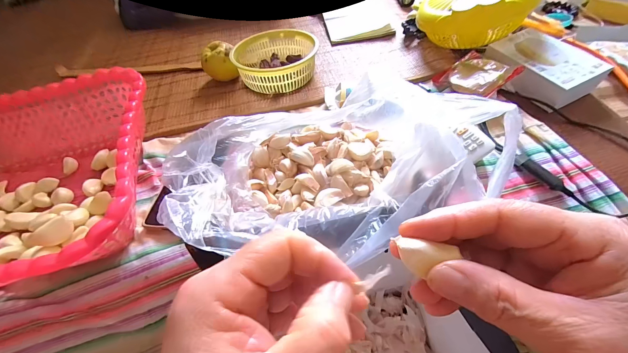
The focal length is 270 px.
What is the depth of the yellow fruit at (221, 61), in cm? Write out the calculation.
Edges: (219, 40), (219, 81)
Real size ≈ 7.5 cm
Apparent size = 81 − 40 = 41 px
Distance from the camera = focal length × real size / apparent size = 270 × 7.5 / 41 = 49.4 cm
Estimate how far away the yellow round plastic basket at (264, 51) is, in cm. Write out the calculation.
Edges: (229, 59), (315, 59)
Real size ≈ 15.8 cm
Apparent size = 315 − 229 = 86 px
Distance from the camera = focal length × real size / apparent size = 270 × 15.8 / 86 = 49.6 cm
